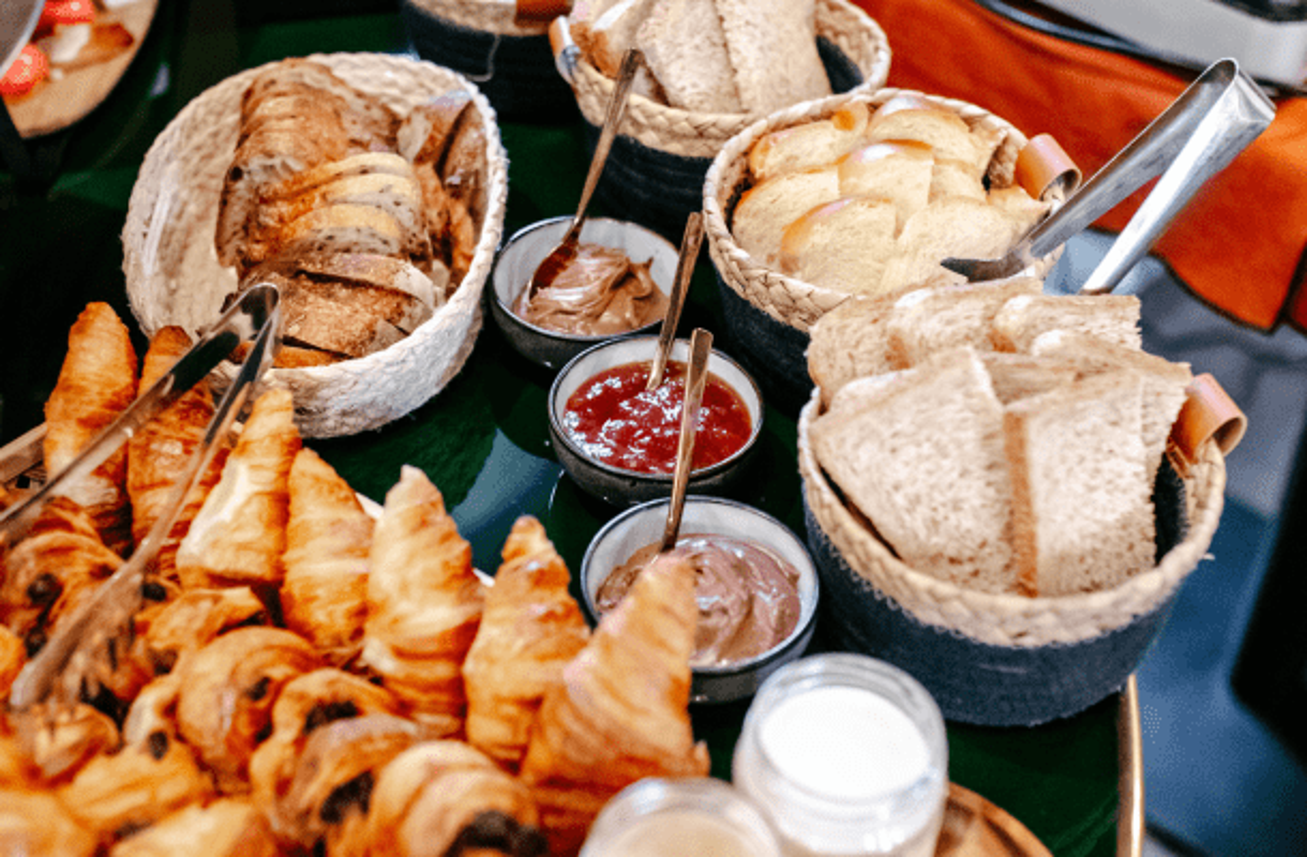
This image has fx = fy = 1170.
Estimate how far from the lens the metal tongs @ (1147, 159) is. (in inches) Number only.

23.1

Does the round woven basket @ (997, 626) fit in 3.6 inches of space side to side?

Nope.

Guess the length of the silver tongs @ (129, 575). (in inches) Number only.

8.3

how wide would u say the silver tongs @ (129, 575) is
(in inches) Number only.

2.0

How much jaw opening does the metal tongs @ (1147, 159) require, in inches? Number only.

1.6

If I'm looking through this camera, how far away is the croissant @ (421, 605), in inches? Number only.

19.5

